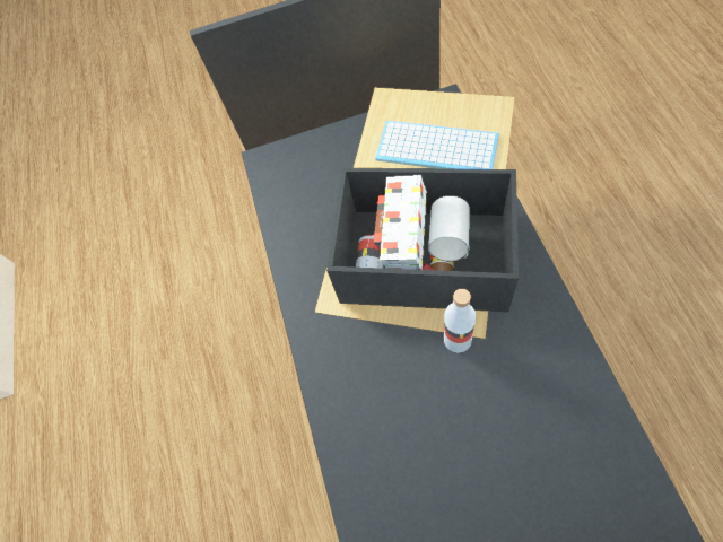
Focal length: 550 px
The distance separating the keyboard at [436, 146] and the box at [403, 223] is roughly 15.6 inches.
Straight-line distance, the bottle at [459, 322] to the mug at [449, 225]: 8.8 inches.
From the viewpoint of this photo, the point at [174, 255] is 92.9 inches away.
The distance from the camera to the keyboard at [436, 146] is 55.7 inches.
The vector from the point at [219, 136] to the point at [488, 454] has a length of 82.0 inches.
